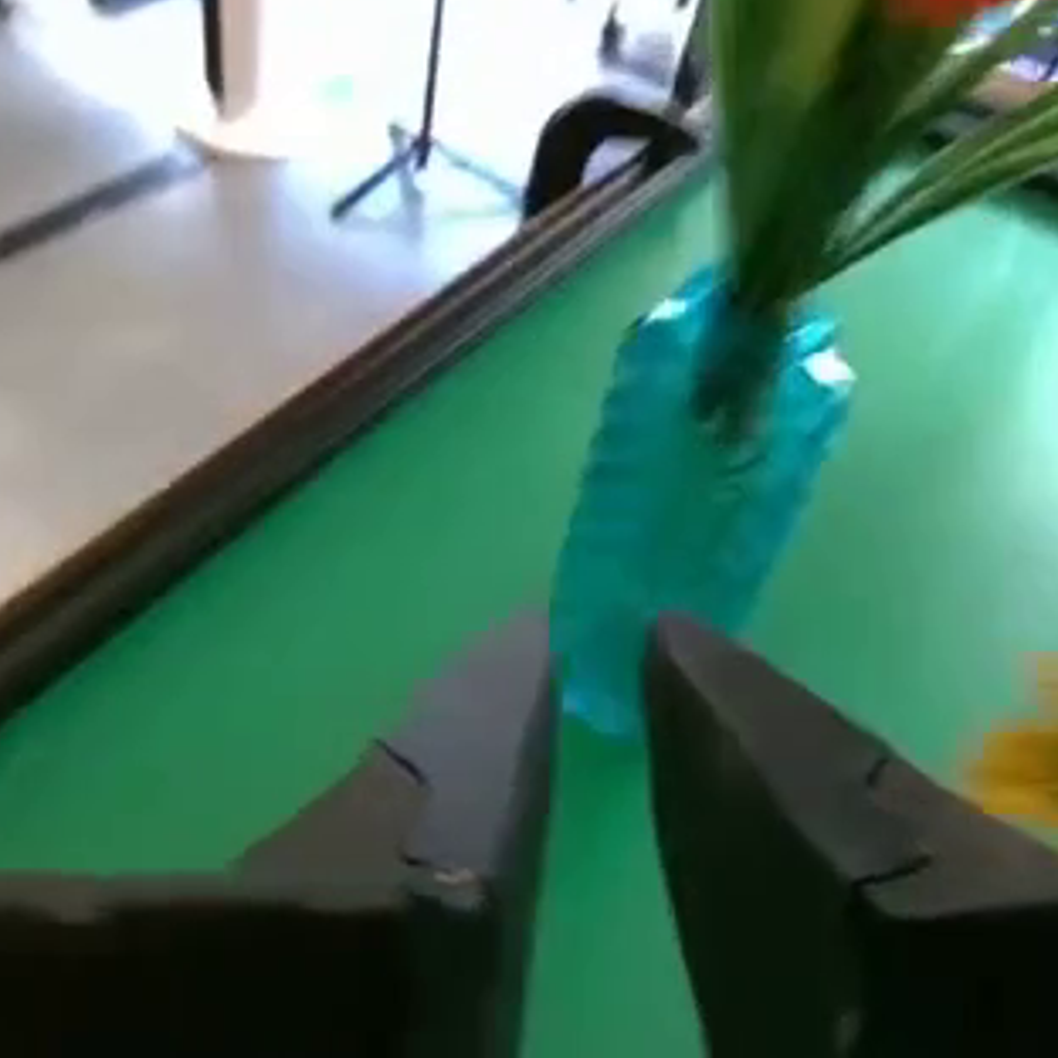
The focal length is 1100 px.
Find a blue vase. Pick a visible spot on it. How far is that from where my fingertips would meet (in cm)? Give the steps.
Where the fingertips would meet: pixel (607, 653), depth ≈ 11.0 cm
Blue vase: pixel (723, 408), depth ≈ 23.6 cm
Forward = object depth − fingertip depth = 23.6 − 11.0 = 12.6 cm
Right of the fingertips ≈ 3.7 cm
Down from the fingertips ≈ -3.0 cm
Straight-line distance = √(forward² + right² + down²) = √(12.6² + 3.7² + (-3.0)²) = 13.5 cm
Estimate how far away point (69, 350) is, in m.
1.94
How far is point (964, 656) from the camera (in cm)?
36.2
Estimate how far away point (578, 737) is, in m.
0.32
